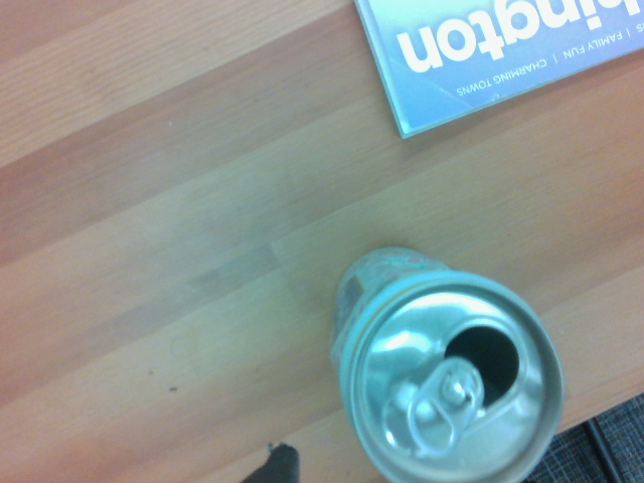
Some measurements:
The magazine located at (484, 50) is at a depth of 28.7 cm.
The image puts the wooden tabletop located at (150, 201) at a depth of 29.5 cm.
The surface at (103, 230) appears at a camera distance of 29.4 cm.
The distance between the lens and the surface at (533, 401) is 20.3 cm.
Taking depth into account, the magazine located at (484, 50) and the wooden tabletop located at (150, 201) are 17.3 cm apart.
From where the picture was taken, the surface at (155, 90) is about 29.5 cm away.
The surface at (33, 293) and the can located at (443, 377) differ in depth, and the closer of them is the can located at (443, 377).
